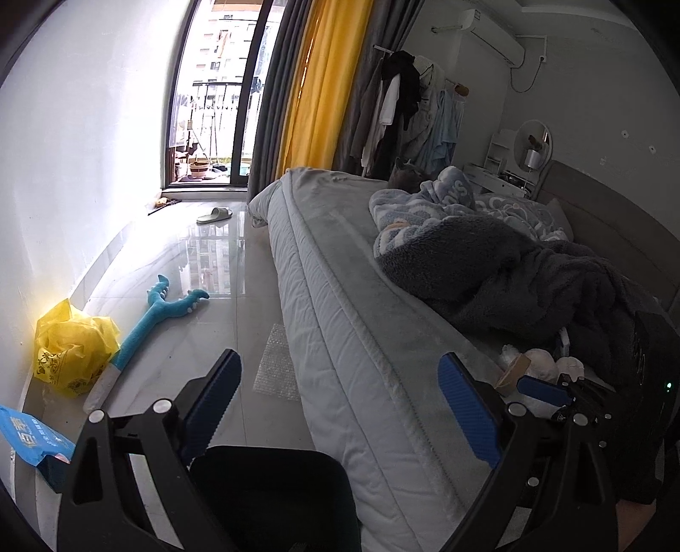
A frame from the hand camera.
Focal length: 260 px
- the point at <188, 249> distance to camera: 1169 millimeters
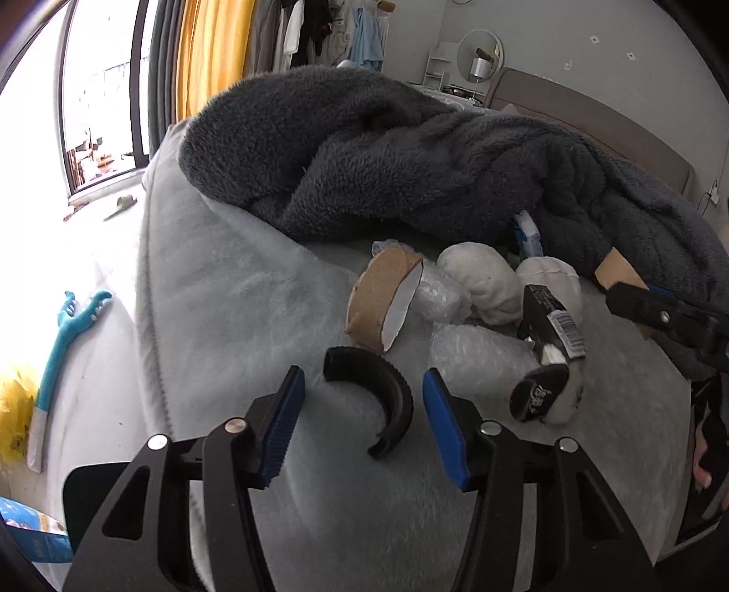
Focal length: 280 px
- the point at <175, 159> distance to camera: 364 millimeters
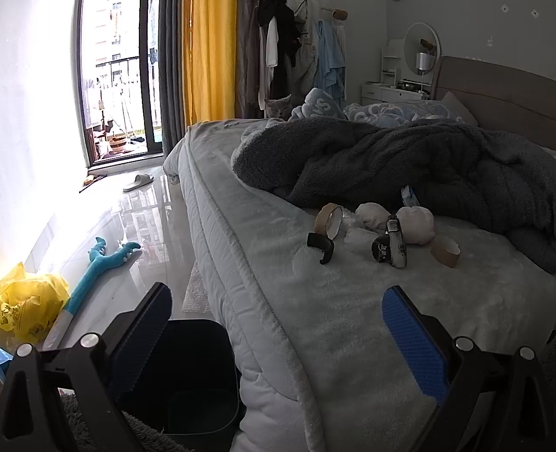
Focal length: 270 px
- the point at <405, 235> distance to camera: 378 millimeters
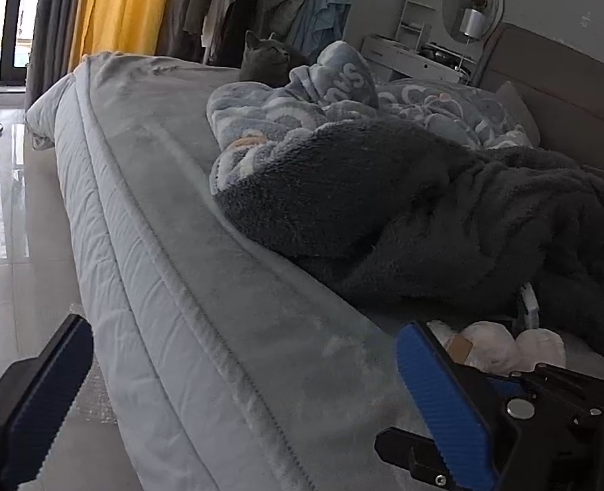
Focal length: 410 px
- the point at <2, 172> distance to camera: 1067 millimeters
